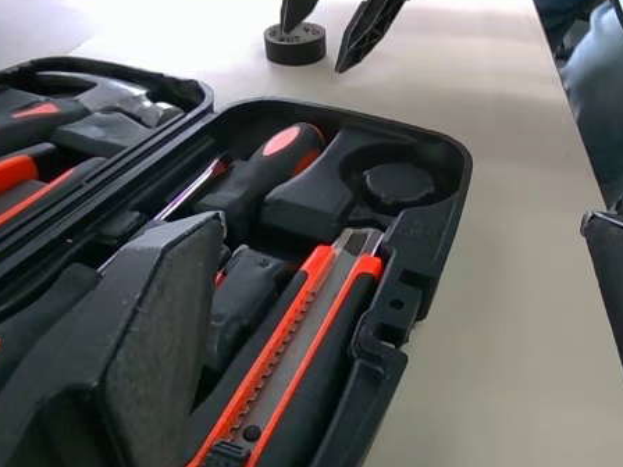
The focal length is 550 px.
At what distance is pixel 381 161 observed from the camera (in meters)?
0.268

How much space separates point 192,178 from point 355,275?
10.2cm

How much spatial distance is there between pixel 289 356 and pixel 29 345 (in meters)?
0.081

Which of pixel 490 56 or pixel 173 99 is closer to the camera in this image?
pixel 173 99

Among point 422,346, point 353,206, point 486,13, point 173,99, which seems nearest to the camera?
point 422,346

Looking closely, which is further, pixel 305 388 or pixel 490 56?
pixel 490 56

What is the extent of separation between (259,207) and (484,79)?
0.211 meters

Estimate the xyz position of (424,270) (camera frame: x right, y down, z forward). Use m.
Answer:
(0.041, 0.013, 0.195)

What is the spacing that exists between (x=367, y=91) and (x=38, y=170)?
0.194 meters

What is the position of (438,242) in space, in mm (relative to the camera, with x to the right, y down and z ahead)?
(50, 3, 211)

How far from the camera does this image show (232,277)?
0.203m

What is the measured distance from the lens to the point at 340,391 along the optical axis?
0.555 ft

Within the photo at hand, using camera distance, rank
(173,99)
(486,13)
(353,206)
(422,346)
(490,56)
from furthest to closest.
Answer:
(486,13)
(490,56)
(173,99)
(353,206)
(422,346)

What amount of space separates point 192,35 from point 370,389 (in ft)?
1.137

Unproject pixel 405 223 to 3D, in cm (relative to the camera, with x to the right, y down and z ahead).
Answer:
(3.9, -0.5, 22.3)

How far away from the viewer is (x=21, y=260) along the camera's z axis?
0.203 m

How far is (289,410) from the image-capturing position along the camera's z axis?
0.162 metres

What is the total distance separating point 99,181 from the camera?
241mm

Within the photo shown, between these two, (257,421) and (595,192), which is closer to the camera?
(257,421)

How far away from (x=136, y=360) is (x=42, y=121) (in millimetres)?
257

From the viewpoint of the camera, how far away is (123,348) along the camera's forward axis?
6.4cm

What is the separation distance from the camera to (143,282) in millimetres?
72

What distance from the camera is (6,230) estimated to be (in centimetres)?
21.7
